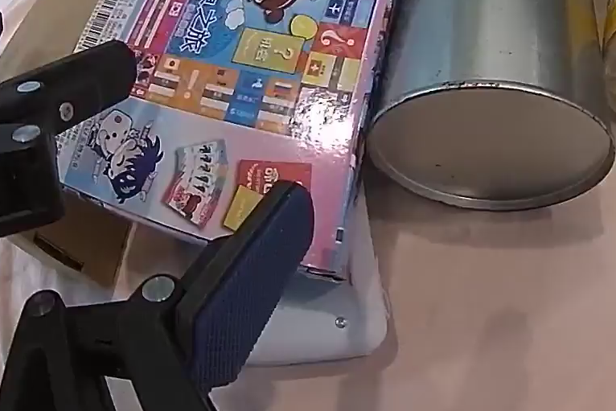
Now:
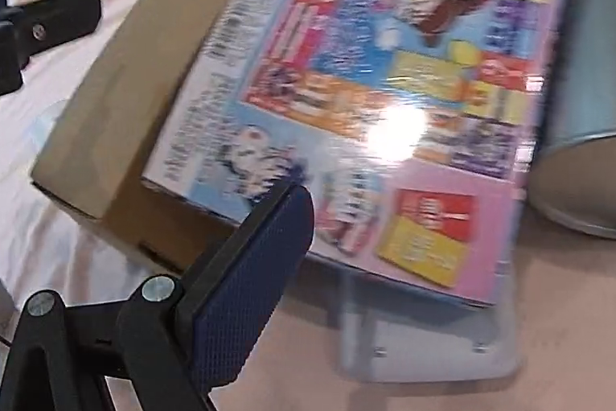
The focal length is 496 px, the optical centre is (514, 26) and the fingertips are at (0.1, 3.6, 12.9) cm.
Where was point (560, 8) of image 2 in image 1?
out of view
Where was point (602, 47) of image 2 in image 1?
[441, 10]
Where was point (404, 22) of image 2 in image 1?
[250, 2]
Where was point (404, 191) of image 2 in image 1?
[246, 162]
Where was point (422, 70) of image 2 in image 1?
[265, 45]
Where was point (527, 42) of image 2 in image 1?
[365, 11]
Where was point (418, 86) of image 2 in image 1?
[261, 61]
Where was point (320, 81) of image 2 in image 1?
[174, 63]
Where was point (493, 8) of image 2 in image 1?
out of view
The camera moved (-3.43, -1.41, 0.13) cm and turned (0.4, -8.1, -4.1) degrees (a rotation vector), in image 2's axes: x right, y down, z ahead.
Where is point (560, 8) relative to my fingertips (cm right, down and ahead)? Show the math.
In image 1: out of view, so can't triangulate
Depth by eye ≈ 19.7 cm
Right of the camera = (x - centre x) × depth / focal length = (560 - 514) × 19.7 / 496 = 1.8 cm
Down from the camera = (y - centre y) × depth / focal length = (8 - 26) × 19.7 / 496 = -0.7 cm
From the fingertips = (right, down, depth) - fingertips = (1.8, -0.7, 19.7) - (0.1, 3.6, 12.9) = (1.7, -4.3, 6.8) cm
Is that point where the fingertips would close? no
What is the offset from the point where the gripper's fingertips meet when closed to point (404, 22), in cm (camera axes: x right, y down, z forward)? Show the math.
In image 1: (250, 2)
Lens distortion: too large to triangulate
Depth by eye ≈ 18.1 cm
Right of the camera = (x - centre x) × depth / focal length = (404 - 514) × 18.1 / 496 = -4.0 cm
Down from the camera = (y - centre y) × depth / focal length = (22 - 26) × 18.1 / 496 = -0.1 cm
From the fingertips = (right, down, depth) - fingertips = (-4.0, -0.1, 18.1) - (0.1, 3.6, 12.9) = (-4.1, -3.7, 5.2) cm
Is that point where the fingertips would close? no
